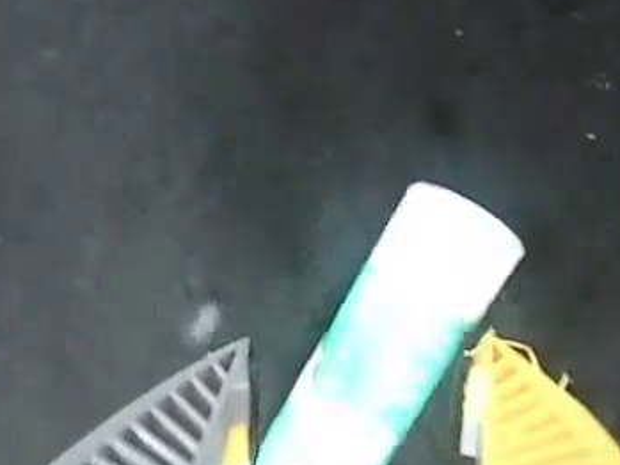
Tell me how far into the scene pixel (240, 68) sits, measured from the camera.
~149 millimetres.

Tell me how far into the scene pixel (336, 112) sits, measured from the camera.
~151 millimetres.

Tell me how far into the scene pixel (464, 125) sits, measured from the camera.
~149 millimetres.

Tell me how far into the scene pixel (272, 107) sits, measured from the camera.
~152 millimetres.

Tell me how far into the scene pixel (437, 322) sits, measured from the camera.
~140 millimetres.

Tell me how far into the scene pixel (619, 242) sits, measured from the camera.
~153 millimetres.

